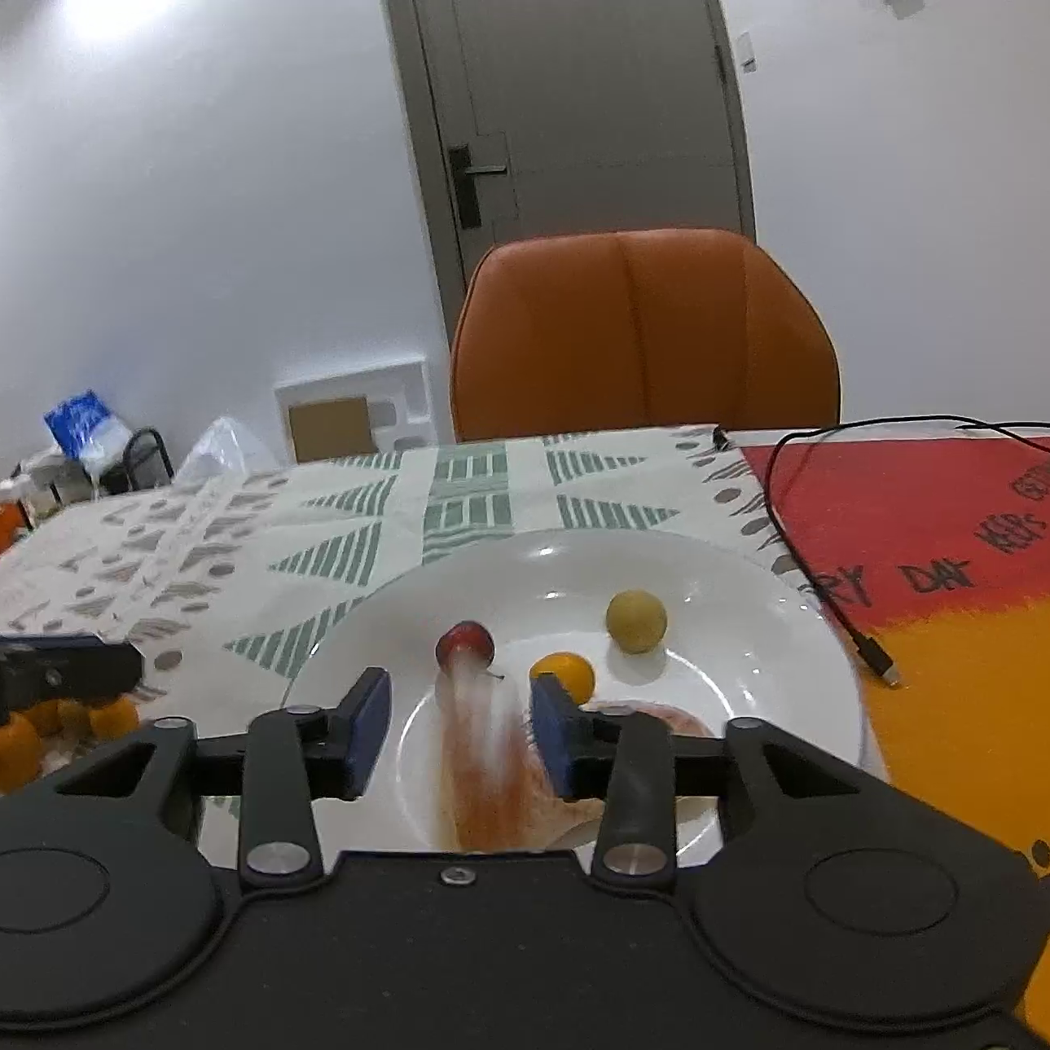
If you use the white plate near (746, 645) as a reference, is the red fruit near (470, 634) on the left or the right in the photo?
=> left
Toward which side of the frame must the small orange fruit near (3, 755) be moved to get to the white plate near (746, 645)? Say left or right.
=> right
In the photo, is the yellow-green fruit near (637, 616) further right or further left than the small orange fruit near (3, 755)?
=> right
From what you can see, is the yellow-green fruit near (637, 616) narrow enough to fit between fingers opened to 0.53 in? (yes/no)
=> no
